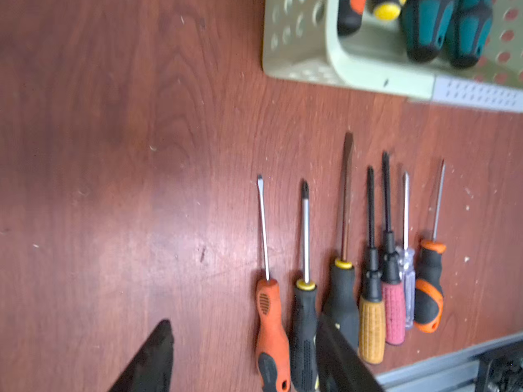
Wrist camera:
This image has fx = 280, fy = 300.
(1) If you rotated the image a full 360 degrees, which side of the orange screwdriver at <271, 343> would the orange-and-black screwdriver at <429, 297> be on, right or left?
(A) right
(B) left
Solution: (A)
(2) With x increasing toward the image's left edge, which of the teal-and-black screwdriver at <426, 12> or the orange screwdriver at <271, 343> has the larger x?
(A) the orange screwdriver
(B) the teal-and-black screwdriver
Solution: (A)
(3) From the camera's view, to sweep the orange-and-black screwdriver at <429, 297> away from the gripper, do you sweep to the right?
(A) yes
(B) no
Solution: (A)
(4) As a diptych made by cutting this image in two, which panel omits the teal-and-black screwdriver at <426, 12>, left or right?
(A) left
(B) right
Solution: (A)
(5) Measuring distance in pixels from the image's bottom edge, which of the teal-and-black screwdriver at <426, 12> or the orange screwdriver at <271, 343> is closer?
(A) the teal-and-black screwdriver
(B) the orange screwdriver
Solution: (B)
